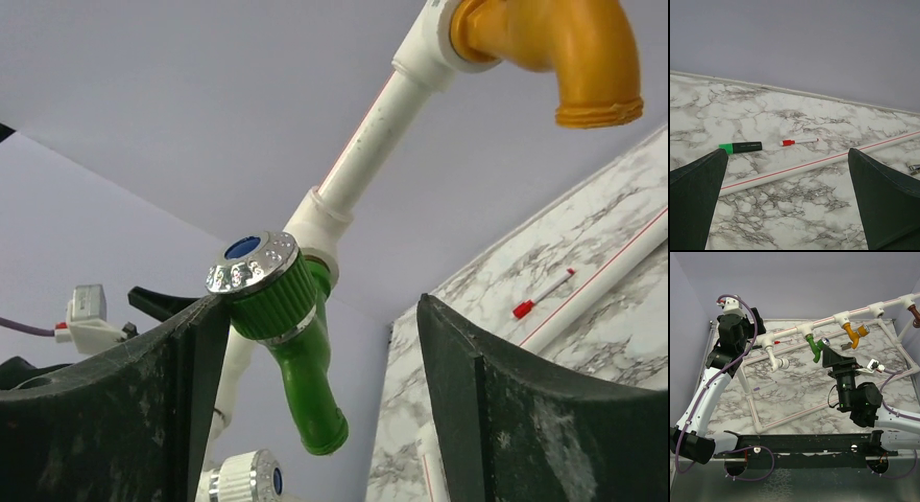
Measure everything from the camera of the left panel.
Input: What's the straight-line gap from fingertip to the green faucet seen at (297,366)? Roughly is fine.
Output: 3 cm
